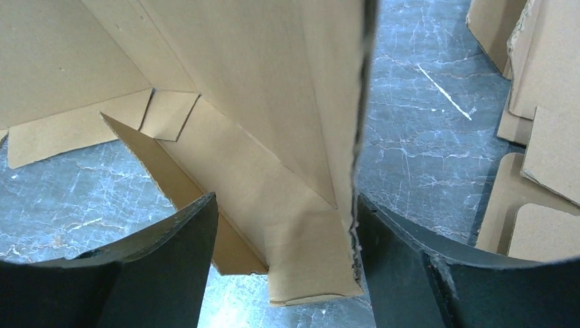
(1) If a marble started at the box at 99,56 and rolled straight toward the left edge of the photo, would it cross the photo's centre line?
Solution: no
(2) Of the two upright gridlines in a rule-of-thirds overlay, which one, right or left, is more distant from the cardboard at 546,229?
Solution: left
